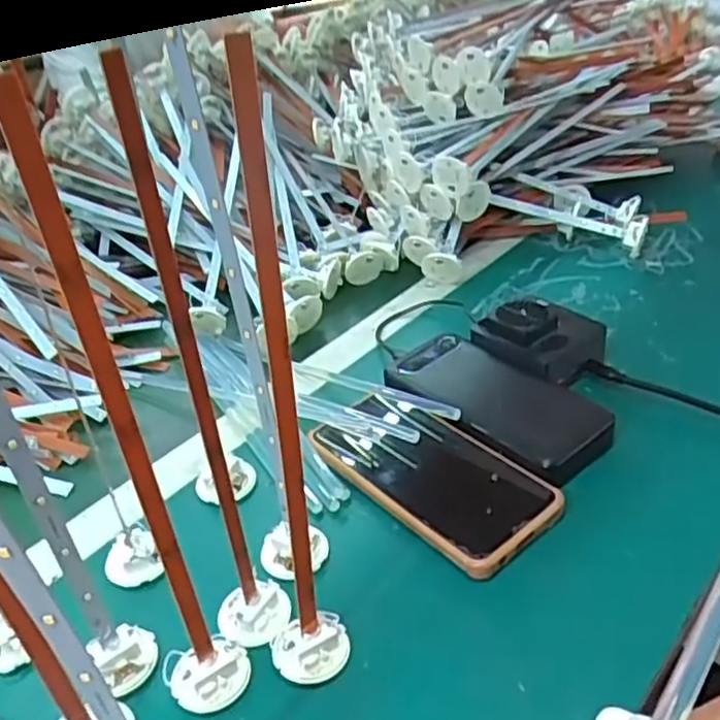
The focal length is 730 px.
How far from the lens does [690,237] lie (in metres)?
0.690

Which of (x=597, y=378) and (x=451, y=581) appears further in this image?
(x=597, y=378)

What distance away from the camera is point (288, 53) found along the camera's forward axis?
33.03 inches

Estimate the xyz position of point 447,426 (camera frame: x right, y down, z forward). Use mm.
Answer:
(57, 44, 484)

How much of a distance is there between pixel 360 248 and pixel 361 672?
1.376 feet

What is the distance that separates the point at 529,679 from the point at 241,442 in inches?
9.95

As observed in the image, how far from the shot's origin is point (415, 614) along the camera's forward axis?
1.290 feet

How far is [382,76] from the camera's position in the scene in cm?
75.2

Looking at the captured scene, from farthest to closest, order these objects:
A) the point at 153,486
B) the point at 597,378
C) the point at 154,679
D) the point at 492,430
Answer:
the point at 597,378 > the point at 492,430 > the point at 154,679 > the point at 153,486

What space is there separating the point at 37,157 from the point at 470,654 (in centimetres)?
30.1

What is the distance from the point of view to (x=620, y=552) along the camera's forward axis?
42.6cm

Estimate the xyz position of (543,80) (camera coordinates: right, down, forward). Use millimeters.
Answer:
(186, -283, 745)

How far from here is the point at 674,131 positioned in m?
0.794

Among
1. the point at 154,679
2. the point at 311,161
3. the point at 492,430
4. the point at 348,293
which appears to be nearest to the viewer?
the point at 154,679

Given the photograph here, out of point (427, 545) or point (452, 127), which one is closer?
point (427, 545)

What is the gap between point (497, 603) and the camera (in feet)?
1.285

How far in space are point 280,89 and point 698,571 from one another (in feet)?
2.101

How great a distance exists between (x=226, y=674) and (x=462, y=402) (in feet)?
0.732

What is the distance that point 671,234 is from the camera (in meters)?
0.703

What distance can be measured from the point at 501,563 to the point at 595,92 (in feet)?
1.736

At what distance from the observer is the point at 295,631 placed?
0.369 m

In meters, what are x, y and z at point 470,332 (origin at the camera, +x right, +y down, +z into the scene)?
(0.084, -0.021, 0.555)

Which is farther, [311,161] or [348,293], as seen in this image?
[311,161]
